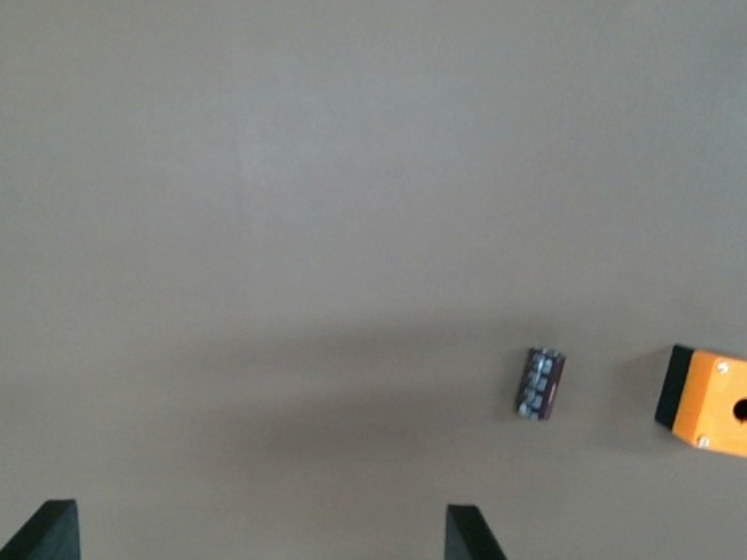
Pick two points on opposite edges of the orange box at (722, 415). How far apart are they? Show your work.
Real span ≈ 8.0 cm
Endpoints: (715, 450), (735, 358)
Span in pixels = √((735 - 715)² + (450 - 358)²) = 94 px
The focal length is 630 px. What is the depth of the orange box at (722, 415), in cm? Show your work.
Depth = focal length × real span / span in pixels = 630 × 8.0 / 94 = 53.6 cm
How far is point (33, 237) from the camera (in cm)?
58.2
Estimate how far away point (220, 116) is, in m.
0.563
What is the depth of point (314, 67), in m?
0.555
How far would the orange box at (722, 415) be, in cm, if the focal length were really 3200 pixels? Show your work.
Depth = focal length × real span / span in pixels = 3200 × 8.0 / 94 = 272.3 cm
